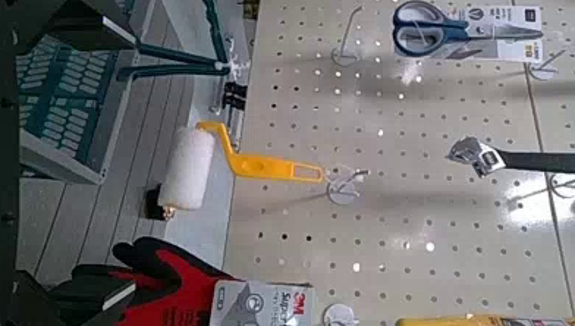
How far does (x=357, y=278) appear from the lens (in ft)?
1.184

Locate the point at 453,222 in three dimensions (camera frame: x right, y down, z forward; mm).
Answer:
(202, 72, 381)

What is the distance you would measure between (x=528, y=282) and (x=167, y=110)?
80.5 cm

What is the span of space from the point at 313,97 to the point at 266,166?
16.5cm

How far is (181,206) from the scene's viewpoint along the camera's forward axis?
30.3cm

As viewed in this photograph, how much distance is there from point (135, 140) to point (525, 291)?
0.706m

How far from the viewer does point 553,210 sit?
1.264ft

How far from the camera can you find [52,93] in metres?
0.344

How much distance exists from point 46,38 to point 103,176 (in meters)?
0.195

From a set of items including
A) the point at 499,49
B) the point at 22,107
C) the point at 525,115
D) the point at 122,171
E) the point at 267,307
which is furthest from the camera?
the point at 122,171

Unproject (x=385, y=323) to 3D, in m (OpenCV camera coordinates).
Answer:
(0.107, 0.177, 0.345)

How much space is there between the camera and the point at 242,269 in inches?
14.37

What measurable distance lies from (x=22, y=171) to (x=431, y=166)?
1.472ft

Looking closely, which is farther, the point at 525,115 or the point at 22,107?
the point at 525,115

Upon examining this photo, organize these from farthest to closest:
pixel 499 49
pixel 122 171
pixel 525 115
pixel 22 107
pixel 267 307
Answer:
1. pixel 122 171
2. pixel 525 115
3. pixel 499 49
4. pixel 22 107
5. pixel 267 307

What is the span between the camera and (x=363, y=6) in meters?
0.493

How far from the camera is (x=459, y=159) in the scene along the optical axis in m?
0.315

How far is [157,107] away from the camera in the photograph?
774mm

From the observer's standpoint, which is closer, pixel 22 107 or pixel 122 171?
pixel 22 107

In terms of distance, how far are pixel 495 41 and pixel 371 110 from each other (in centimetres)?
16.1

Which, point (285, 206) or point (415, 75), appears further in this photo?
point (415, 75)

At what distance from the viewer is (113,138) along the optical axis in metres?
0.328

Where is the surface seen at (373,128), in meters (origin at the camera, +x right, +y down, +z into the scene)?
(0.115, -0.046, 0.423)
